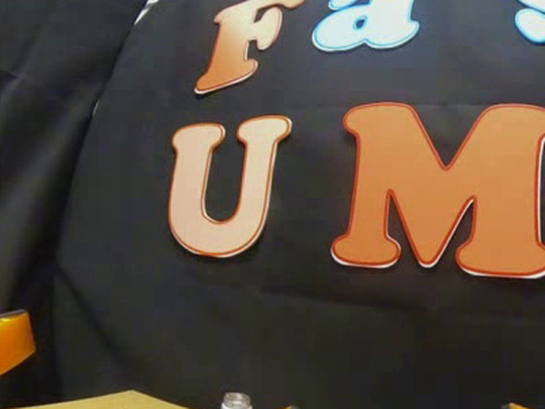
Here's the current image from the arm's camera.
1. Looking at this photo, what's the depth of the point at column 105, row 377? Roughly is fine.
950 mm
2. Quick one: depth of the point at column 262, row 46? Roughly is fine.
985 mm
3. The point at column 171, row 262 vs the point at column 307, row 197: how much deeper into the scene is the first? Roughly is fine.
121 mm
